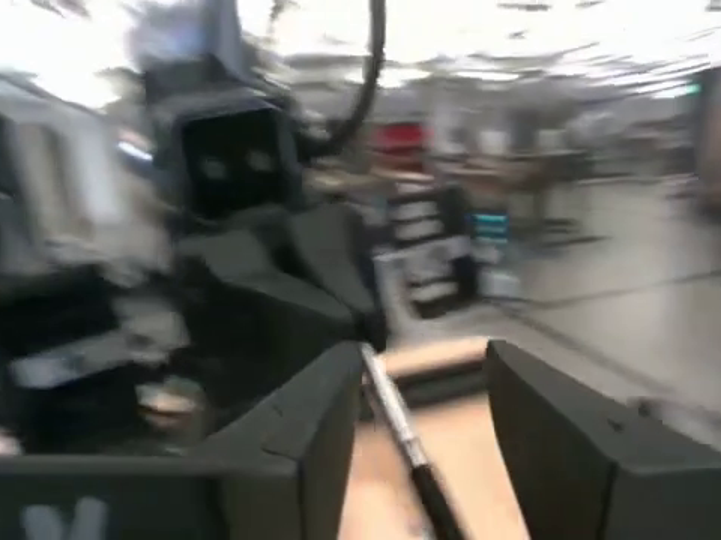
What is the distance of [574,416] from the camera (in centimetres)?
6.8

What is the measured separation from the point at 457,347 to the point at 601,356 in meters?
2.132

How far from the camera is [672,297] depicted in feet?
10.565

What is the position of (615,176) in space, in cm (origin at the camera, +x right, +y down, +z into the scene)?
(239.2, -88.3, 447.5)

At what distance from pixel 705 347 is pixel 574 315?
29.37 inches

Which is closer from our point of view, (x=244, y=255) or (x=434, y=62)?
(x=244, y=255)

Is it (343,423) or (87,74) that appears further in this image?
(87,74)

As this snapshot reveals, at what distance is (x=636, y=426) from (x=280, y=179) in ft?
0.552

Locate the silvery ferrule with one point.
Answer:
[382, 381]

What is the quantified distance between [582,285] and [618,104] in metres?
1.958

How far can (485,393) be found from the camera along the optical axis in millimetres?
602

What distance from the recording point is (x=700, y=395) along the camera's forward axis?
2.085 metres

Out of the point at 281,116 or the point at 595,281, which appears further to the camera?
the point at 595,281

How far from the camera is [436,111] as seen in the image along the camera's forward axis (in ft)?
14.462

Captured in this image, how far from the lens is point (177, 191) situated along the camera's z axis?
194 mm

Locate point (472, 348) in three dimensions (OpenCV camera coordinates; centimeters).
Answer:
(16.4, 11.5, 70.8)

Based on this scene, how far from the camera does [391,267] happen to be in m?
0.200

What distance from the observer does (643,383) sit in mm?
2217
